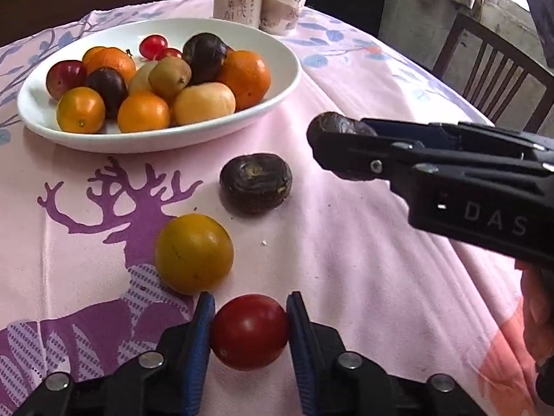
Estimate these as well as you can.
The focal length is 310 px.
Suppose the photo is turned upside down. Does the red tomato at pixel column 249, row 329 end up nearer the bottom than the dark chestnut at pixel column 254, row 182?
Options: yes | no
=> no
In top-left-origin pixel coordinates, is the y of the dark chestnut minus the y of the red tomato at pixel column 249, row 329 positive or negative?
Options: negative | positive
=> negative
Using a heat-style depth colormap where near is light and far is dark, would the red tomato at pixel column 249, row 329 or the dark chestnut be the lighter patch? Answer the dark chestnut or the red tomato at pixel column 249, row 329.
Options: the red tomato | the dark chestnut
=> the red tomato
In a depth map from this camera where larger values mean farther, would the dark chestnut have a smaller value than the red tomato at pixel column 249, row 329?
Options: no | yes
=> no
